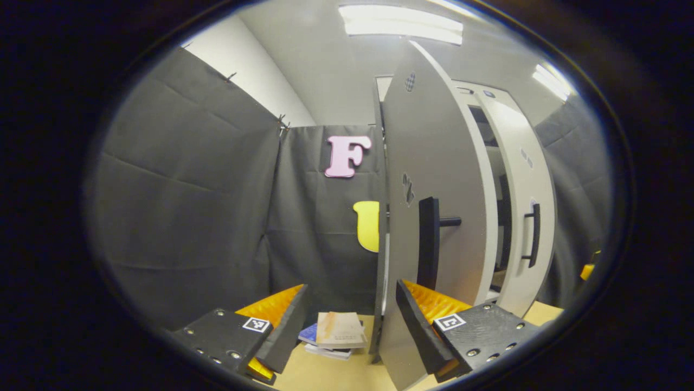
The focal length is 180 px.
Work out how far pixel 337,102 is from the camera's viewpoint. Report lengths in cm. Answer in JSON.
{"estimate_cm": 234.1}
How far is pixel 237,131 from me, looking through this camera? Report lengths in cm. Answer in JSON.
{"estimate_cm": 78.8}
From the camera's point of view, is pixel 312,178 or pixel 298,280 farther away? Answer in JSON.
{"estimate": "pixel 312,178"}
